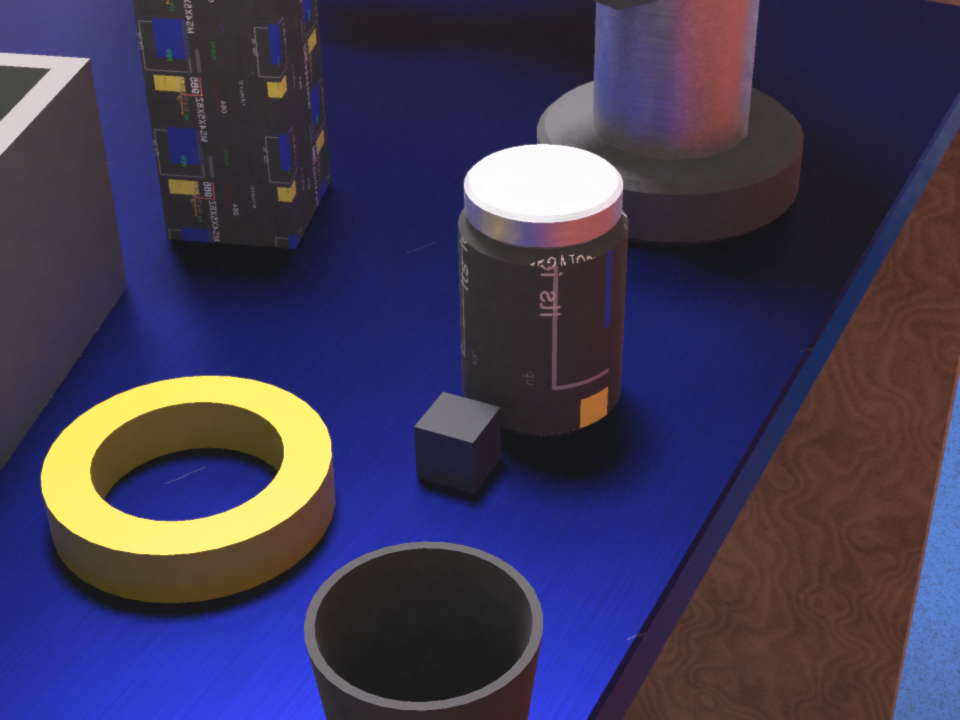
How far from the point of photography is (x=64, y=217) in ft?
2.294

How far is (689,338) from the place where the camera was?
2.408 ft

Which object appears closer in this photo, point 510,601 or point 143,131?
point 510,601

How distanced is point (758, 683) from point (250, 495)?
3.041 ft

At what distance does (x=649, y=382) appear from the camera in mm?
706

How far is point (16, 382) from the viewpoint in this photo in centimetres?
66.7

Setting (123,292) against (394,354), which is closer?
(394,354)

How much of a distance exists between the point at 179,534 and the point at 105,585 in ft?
0.120

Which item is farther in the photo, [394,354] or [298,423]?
[394,354]

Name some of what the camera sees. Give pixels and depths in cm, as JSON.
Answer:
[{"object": "cube", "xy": [458, 442], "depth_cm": 63.2}, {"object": "jar", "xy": [543, 287], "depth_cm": 62.5}]

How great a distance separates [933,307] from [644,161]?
0.458 meters

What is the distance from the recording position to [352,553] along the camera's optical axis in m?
0.615

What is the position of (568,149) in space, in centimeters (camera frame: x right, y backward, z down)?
(3.7, -65.7, -8.7)

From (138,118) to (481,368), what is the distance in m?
0.367

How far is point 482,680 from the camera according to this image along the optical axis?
1.630 feet

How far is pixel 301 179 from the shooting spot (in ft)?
2.637

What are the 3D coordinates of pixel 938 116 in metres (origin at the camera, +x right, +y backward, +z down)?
(0.266, -0.919, -0.141)

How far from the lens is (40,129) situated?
668 millimetres
